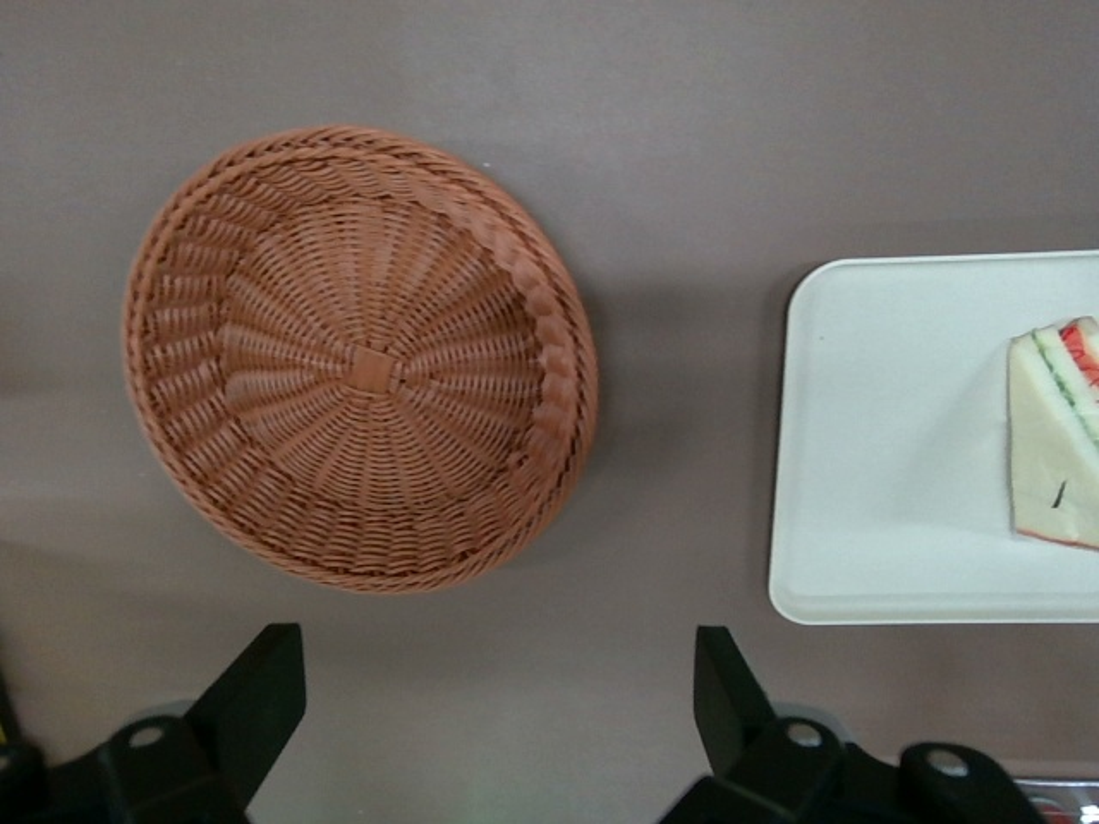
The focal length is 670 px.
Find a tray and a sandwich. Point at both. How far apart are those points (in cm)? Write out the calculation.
Tray: at (874, 515), depth ~ 47.0 cm
Sandwich: at (1053, 436), depth ~ 40.8 cm
Offset across the image ~ 9.9 cm
Depth offset = 47.0 - 40.8 = 6.2 cm
Total distance = sqrt(offset across the image**2 + depth offset**2) = sqrt(9.9**2 + 6.2**2) = 11.7 cm
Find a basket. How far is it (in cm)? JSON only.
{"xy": [361, 351], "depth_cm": 43.9}
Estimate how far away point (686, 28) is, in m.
0.377
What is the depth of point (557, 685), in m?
0.539
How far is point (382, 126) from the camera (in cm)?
40.3
